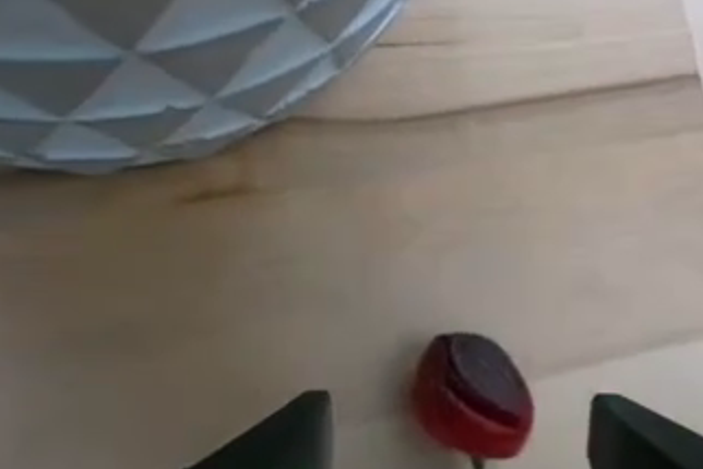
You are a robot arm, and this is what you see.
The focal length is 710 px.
**Question:** If you push the white pot at (66, 20) toward the centre of the photo, on which side of it are you, right or left? Format: JSON
**Answer:** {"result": "left"}

**Question:** If the image were cropped to keep only x < width / 2, would the red cherry at (472, 395) be cut out? Format: JSON
**Answer:** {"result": "yes"}

